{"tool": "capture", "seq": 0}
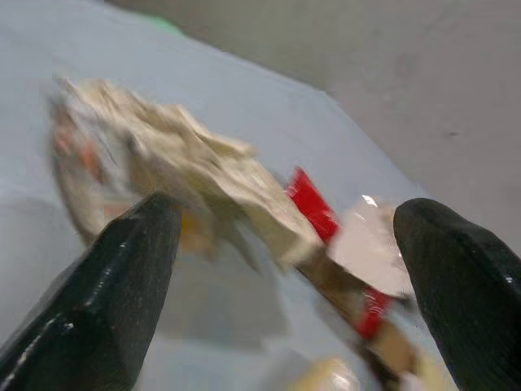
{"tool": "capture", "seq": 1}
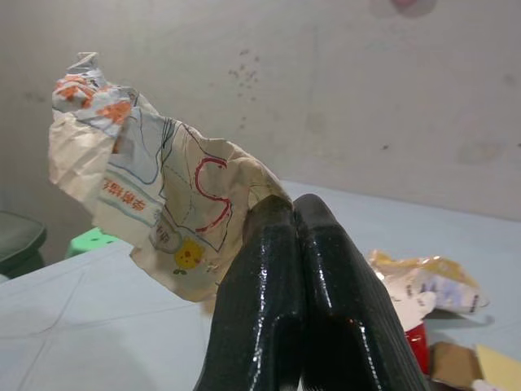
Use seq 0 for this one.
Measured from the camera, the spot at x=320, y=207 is 23.4 cm away.
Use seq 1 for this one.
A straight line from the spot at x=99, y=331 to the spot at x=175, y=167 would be 20.7 cm long.
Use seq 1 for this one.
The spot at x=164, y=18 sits 94.2 cm from the camera.
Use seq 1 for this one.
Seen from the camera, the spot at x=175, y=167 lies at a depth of 11.4 cm.
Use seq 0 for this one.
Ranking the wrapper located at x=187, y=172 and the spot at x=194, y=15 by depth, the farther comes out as the spot at x=194, y=15.
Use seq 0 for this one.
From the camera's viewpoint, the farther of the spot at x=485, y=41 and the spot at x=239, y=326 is the spot at x=485, y=41.
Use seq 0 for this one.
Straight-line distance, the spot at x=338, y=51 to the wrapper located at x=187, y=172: 77.5 cm.
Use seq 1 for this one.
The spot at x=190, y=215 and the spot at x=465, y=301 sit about 30.6 cm from each other.
